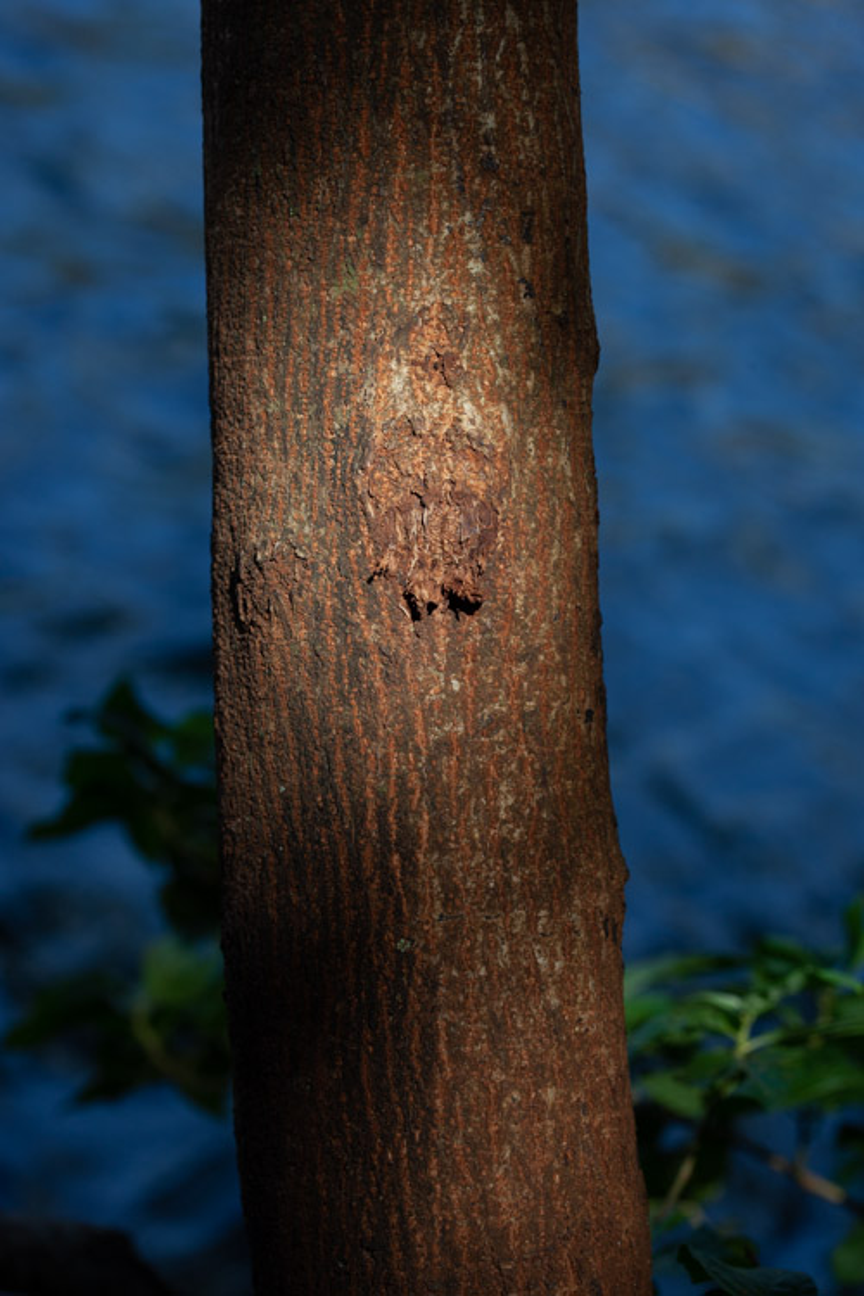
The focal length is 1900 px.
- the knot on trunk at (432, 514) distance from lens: 78.2 cm.
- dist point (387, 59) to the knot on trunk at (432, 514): 18.9 cm.
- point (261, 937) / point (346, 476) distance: 20.3 cm.
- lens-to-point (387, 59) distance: 78.5 cm.
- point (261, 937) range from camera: 82.0 cm.
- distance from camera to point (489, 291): 79.3 cm.
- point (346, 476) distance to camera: 78.4 cm.
